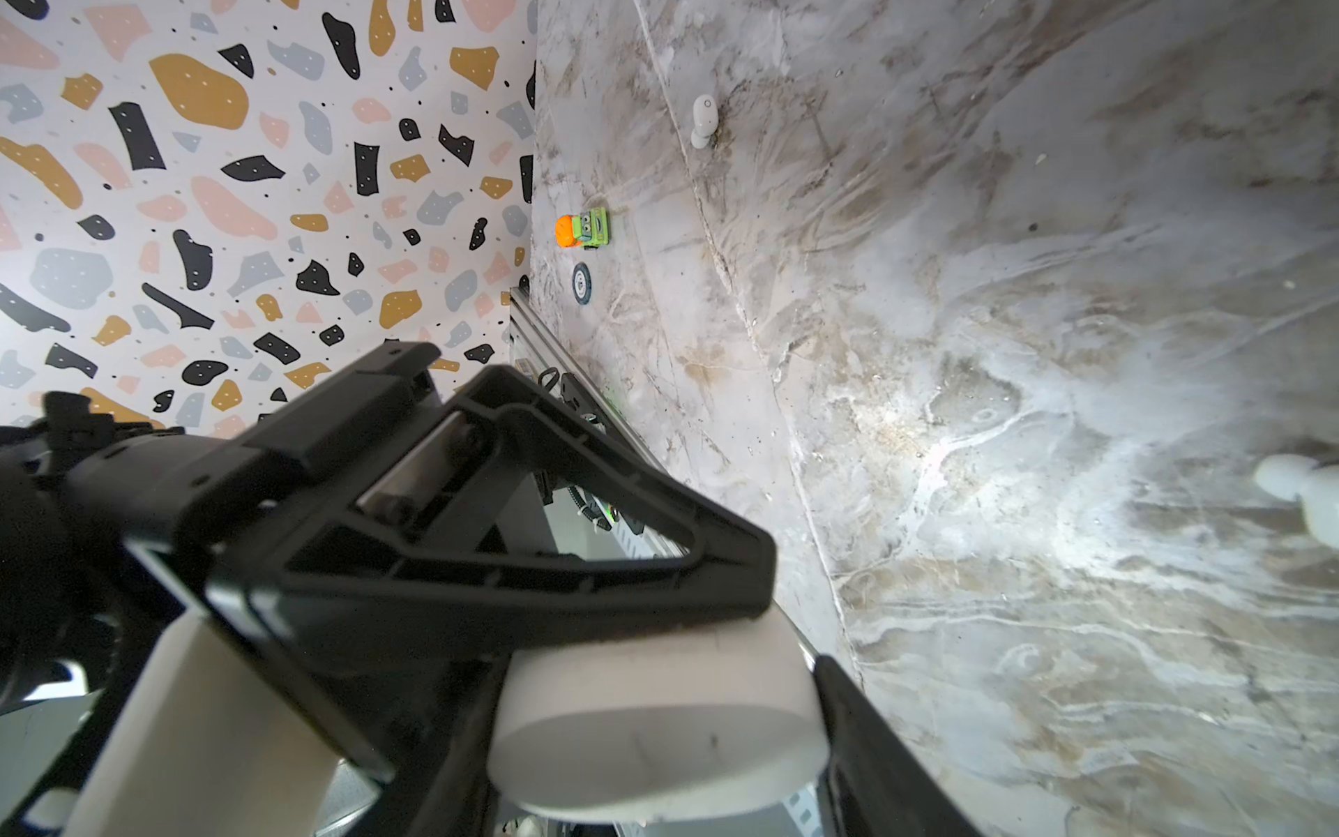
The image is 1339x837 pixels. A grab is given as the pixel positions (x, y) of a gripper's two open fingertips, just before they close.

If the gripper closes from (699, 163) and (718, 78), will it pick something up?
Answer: Yes

